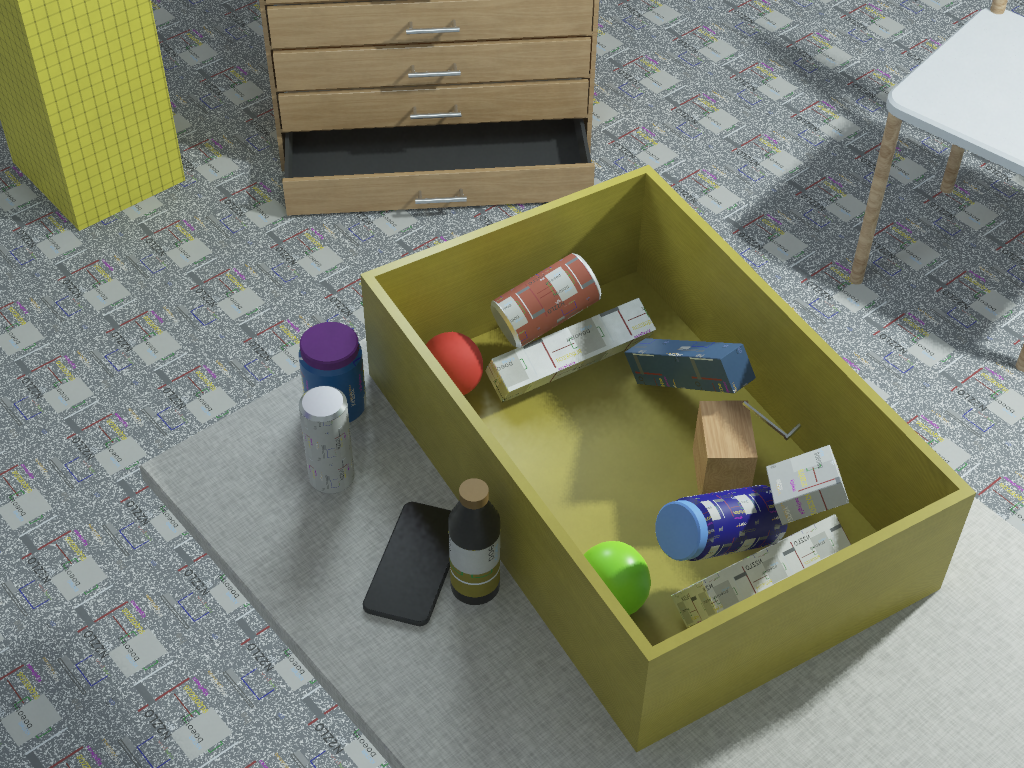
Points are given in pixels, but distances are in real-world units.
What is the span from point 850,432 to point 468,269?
1.608 feet

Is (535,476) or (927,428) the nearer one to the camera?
(535,476)

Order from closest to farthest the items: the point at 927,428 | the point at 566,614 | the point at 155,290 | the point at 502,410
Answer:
1. the point at 566,614
2. the point at 502,410
3. the point at 927,428
4. the point at 155,290

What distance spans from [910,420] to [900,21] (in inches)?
52.60

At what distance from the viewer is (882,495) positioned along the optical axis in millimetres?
1687

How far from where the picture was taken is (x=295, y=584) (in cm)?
167.3

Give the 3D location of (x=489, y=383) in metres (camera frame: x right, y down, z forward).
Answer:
(-0.028, -0.001, 1.874)

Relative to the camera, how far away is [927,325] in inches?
120.97

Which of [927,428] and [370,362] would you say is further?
[927,428]

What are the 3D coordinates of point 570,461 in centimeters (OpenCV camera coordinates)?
(6.9, 9.1, 179.1)

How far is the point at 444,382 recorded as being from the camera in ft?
5.405

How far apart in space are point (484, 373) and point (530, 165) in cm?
157.2

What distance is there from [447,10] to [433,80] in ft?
0.572

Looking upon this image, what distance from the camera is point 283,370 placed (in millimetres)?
2973

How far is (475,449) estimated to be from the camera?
162.9 cm

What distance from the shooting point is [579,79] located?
3266 millimetres

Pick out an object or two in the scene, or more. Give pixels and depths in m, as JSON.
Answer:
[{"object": "phone", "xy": [412, 566], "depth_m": 1.680}]

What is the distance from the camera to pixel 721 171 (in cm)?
339.4
